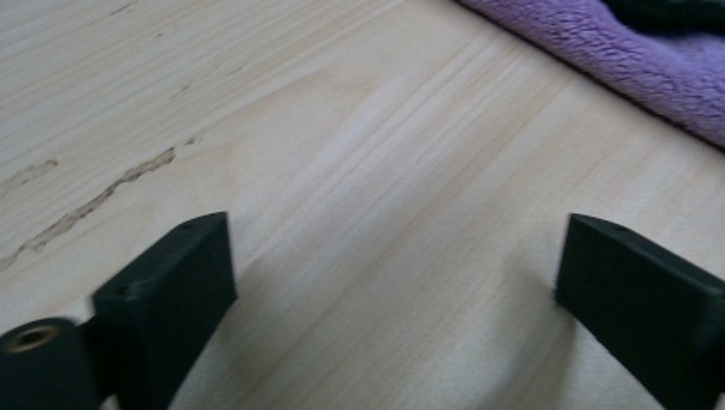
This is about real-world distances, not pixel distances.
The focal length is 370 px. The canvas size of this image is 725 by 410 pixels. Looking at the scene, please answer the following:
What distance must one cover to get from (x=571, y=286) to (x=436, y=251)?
35 millimetres

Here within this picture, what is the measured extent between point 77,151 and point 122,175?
20mm

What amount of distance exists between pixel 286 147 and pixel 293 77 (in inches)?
1.26

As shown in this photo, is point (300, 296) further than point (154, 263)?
Yes

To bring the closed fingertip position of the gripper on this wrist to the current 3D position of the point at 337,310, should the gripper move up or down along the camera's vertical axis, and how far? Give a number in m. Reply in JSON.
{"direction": "down", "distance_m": 0.020}

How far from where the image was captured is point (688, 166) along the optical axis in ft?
0.39

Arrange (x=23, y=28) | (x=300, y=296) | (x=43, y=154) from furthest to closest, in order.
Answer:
(x=23, y=28) → (x=43, y=154) → (x=300, y=296)

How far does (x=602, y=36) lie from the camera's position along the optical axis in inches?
5.05

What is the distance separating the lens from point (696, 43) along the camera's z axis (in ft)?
0.43

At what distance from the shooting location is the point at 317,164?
120mm

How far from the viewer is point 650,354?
6.5 centimetres

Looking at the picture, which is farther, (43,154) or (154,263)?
(43,154)

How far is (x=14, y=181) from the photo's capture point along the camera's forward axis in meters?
0.12

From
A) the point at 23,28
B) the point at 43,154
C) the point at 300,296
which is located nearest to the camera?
the point at 300,296

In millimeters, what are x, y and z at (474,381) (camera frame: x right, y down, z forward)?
(27, 43, 91)

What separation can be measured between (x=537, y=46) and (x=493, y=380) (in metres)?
0.12

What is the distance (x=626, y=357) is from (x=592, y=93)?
0.10 m

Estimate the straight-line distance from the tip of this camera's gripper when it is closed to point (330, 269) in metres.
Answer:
0.02

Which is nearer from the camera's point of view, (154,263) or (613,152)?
(154,263)

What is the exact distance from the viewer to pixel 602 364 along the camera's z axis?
3.64 inches

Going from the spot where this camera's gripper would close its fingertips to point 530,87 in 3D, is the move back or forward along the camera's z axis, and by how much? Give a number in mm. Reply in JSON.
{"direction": "forward", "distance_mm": 22}

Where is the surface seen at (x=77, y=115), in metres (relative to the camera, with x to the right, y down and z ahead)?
(-0.100, -0.032, 0.130)

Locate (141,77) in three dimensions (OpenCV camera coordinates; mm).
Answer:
(-83, -48, 138)

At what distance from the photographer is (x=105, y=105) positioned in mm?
132

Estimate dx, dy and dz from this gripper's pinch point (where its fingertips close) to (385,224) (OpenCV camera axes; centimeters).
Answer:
(-0.3, -0.2, -0.3)

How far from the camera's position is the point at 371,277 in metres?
0.10

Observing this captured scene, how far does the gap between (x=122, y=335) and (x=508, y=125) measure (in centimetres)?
12.2
